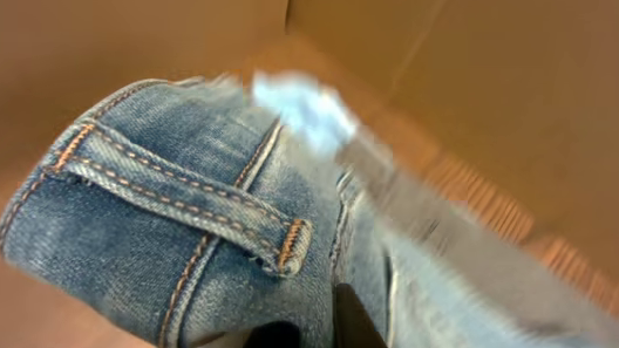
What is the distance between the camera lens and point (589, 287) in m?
0.333

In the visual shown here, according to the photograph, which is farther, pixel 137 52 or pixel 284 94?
pixel 284 94

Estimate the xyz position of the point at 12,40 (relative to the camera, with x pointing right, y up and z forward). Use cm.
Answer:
(-20.4, 9.2, 25.9)

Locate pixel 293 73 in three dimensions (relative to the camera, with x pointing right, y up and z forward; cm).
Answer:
(-1.9, 12.3, 46.1)

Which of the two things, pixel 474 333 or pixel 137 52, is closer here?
pixel 474 333

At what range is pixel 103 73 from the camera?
1.092 feet

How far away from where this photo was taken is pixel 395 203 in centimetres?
32.7

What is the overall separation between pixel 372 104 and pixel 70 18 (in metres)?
0.302

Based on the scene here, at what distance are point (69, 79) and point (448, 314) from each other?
0.354m

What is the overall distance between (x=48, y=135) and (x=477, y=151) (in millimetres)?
399

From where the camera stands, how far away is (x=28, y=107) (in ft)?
0.981

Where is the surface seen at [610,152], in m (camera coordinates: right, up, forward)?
(0.231, 0.016, 0.286)

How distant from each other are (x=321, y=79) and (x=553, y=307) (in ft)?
1.083

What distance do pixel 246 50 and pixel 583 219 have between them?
0.398 meters

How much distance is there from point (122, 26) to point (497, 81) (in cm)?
32.4

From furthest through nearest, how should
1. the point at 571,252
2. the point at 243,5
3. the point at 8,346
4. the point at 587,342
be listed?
1. the point at 243,5
2. the point at 571,252
3. the point at 587,342
4. the point at 8,346

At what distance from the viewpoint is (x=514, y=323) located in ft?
0.972

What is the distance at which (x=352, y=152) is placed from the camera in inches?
13.81

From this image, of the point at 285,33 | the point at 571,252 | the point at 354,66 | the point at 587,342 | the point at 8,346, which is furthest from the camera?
the point at 285,33

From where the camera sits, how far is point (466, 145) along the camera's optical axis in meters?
0.386

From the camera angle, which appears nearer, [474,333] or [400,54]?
[474,333]

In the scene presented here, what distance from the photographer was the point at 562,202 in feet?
1.108

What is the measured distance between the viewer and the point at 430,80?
1.249 ft
